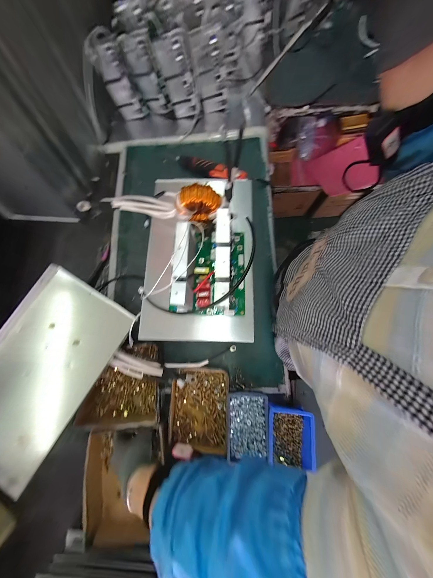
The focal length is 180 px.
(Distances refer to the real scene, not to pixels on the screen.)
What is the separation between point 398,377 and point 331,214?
5.054 feet

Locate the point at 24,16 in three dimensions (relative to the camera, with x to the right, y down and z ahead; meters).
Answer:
(-0.403, -0.571, 0.384)

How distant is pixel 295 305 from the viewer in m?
0.261

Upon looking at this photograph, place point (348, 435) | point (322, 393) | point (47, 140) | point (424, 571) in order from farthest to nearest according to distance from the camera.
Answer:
point (47, 140)
point (322, 393)
point (348, 435)
point (424, 571)

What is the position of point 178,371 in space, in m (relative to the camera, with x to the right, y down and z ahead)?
(-0.093, 0.202, 0.449)

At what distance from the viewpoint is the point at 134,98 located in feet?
1.976

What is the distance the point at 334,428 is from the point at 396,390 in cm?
6.8

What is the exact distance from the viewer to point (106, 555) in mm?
378

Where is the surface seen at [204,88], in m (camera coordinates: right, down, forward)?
(-0.040, -0.671, 0.614)

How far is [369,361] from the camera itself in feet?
0.508

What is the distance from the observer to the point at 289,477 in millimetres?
196

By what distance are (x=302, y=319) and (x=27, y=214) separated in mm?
859

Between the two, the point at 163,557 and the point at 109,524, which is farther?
the point at 109,524

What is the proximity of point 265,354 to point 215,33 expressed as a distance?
2.838 ft

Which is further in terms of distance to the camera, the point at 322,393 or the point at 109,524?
the point at 109,524

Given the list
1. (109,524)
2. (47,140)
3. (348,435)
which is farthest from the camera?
(47,140)

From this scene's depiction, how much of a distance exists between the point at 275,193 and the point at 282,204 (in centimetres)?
15.0

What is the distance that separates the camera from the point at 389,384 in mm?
140

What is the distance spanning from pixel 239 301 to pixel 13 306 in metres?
0.803

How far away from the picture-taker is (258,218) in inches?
21.49

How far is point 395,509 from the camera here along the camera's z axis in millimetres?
115

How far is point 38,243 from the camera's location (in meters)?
0.660

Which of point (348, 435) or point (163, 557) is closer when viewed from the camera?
point (348, 435)
